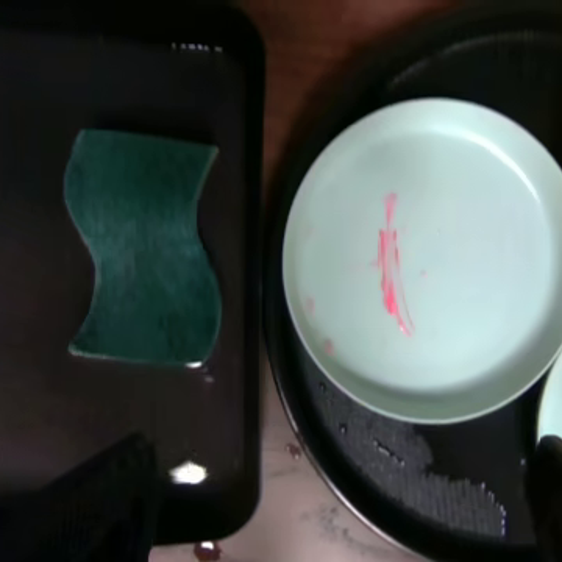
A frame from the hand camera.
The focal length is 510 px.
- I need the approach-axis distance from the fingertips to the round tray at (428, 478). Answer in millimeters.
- 158 millimetres
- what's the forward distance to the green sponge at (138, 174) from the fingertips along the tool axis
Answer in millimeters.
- 177 millimetres
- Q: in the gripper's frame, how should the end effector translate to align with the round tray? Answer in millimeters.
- 53 millimetres to the right, then 176 millimetres down
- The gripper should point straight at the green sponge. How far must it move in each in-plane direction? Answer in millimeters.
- 102 millimetres to the left, then 10 millimetres up
